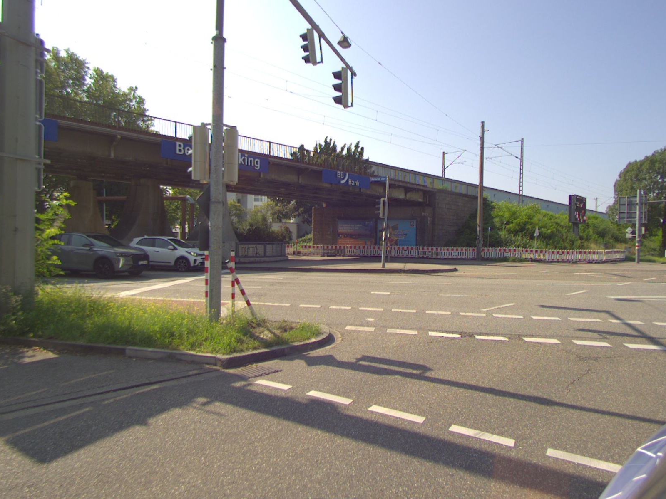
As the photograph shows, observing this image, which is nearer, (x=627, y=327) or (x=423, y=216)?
(x=627, y=327)

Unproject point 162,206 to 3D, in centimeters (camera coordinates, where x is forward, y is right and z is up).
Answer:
(5834, -2437, 586)

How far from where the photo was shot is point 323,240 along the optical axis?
40355 millimetres

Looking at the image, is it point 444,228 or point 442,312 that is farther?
point 444,228

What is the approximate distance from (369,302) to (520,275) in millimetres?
10442

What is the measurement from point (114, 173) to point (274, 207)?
22093 millimetres

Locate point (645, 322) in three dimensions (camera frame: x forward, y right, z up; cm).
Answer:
(775, 569, -128)

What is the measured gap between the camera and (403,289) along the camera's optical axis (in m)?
12.4

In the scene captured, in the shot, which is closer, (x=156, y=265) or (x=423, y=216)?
(x=156, y=265)

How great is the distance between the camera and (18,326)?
5754mm

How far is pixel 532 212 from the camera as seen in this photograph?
4158 centimetres

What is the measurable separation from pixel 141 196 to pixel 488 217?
32.5m

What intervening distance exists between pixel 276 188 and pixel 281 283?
19156mm

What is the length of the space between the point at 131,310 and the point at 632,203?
44199mm

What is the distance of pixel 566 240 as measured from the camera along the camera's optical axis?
3828cm

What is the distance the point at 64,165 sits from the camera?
25.4m

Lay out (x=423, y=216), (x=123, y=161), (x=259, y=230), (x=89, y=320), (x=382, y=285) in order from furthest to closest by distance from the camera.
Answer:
1. (x=259, y=230)
2. (x=423, y=216)
3. (x=123, y=161)
4. (x=382, y=285)
5. (x=89, y=320)

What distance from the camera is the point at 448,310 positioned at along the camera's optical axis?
8.82 metres

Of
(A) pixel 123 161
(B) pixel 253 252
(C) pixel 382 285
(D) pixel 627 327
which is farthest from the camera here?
(A) pixel 123 161

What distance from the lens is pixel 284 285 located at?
1318 cm

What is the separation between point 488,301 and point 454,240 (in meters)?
31.3

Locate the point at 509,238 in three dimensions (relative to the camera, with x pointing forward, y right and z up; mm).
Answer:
(38518, 16208, 986)

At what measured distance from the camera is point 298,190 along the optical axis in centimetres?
3312
